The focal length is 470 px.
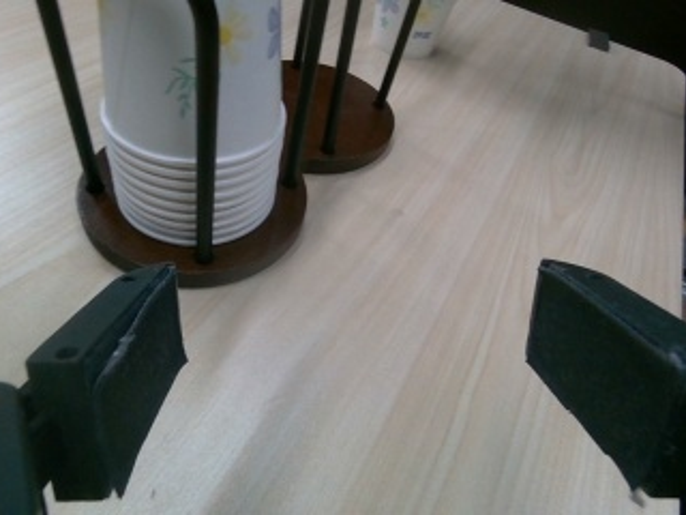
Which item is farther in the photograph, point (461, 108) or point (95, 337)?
point (461, 108)

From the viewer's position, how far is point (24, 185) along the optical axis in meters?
0.212

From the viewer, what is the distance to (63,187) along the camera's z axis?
21.6 cm

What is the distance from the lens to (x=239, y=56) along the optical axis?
5.71 inches

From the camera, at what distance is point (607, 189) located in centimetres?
30.8

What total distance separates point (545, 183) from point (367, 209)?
12.5 cm

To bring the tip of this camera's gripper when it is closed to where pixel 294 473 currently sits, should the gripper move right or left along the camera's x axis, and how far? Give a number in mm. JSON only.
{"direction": "left", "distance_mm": 18}

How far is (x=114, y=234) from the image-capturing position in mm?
191

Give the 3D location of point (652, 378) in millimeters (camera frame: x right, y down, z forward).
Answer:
(44, 17, 68)

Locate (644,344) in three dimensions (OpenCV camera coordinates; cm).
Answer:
(4.3, 1.3, 7.0)

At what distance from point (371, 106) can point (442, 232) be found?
0.337 ft

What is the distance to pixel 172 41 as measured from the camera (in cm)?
13.6

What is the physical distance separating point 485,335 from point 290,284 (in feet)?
0.295

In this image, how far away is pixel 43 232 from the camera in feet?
0.647

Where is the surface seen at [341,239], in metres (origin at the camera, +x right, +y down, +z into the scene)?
(-0.001, -0.009, 0.232)

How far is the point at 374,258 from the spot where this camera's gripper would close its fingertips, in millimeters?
115

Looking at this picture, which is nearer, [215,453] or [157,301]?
[157,301]

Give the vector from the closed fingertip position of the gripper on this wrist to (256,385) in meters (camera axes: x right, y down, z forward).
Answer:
(-0.035, 0.040, 0.059)

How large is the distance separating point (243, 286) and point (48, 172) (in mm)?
118

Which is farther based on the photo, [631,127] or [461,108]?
[631,127]

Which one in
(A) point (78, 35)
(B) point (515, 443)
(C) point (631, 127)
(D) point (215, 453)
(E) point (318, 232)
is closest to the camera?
(D) point (215, 453)

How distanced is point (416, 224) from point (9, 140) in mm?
218

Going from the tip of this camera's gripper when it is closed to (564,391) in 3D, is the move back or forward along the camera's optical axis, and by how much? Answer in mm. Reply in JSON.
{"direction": "back", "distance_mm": 24}

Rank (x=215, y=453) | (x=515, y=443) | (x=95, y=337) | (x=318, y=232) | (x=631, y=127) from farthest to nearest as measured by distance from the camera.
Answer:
(x=631, y=127)
(x=318, y=232)
(x=515, y=443)
(x=215, y=453)
(x=95, y=337)

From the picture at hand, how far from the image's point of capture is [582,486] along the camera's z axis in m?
0.175

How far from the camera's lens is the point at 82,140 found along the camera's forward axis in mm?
181

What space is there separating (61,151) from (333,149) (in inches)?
5.64
